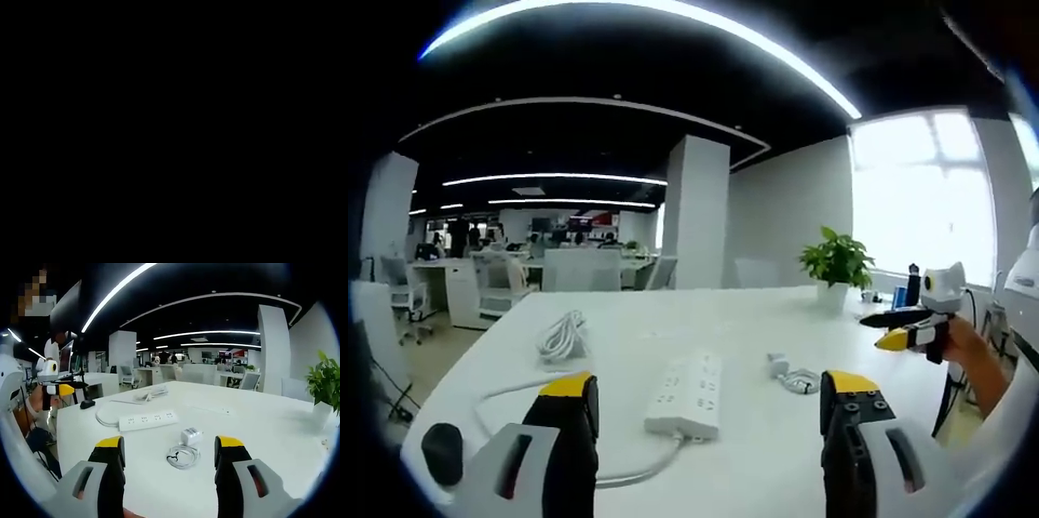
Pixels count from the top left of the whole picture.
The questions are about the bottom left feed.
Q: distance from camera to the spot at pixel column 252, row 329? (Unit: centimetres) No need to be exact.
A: 299 centimetres.
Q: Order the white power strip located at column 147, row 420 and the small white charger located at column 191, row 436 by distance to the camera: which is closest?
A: The small white charger.
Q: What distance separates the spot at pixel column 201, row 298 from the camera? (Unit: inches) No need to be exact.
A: 81 inches.
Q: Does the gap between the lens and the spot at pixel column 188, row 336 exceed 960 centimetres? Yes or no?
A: No.
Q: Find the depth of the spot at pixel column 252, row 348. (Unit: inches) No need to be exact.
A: 150 inches.
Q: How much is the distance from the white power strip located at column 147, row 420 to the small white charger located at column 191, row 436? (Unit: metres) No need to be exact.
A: 0.16 metres.
